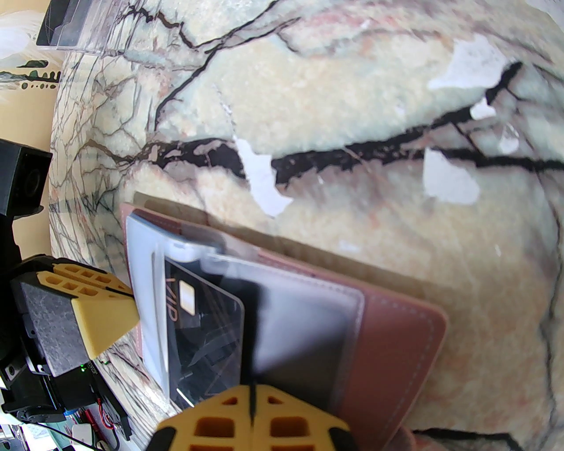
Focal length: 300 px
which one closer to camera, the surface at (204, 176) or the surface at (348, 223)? surface at (348, 223)
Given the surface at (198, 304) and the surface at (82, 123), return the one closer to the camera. surface at (198, 304)
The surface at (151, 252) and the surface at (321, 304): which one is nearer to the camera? surface at (321, 304)
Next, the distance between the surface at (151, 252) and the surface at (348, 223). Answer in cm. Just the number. 8.1
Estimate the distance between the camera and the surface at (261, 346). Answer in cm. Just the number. 9.0
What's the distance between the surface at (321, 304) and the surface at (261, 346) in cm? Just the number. 2.8
